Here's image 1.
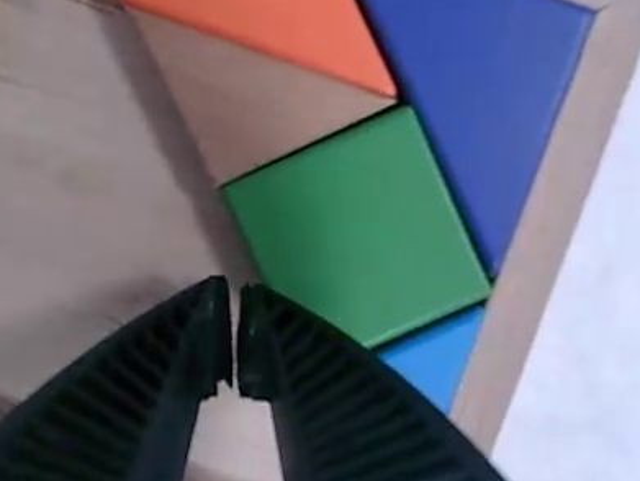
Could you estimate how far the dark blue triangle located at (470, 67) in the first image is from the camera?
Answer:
5.0 in
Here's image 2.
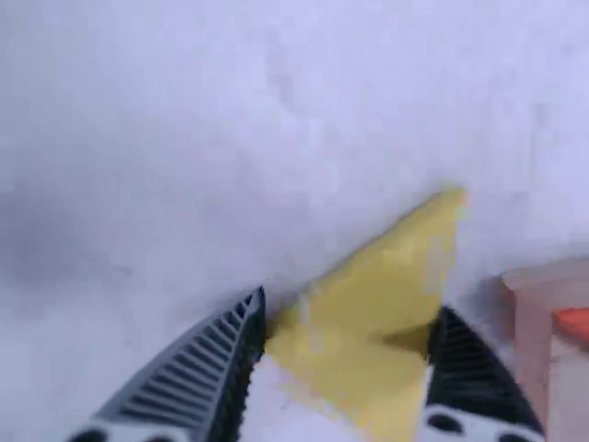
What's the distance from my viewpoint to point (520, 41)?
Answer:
3.2 in
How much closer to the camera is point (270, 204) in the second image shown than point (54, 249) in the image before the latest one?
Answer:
1.2 in
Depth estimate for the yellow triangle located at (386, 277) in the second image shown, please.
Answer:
4.1 in
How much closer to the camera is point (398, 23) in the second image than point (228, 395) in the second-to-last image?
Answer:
2.2 in
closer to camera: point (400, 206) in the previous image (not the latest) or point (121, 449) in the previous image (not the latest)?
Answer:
Point (121, 449) in the previous image (not the latest)
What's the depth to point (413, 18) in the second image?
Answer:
3.2 in
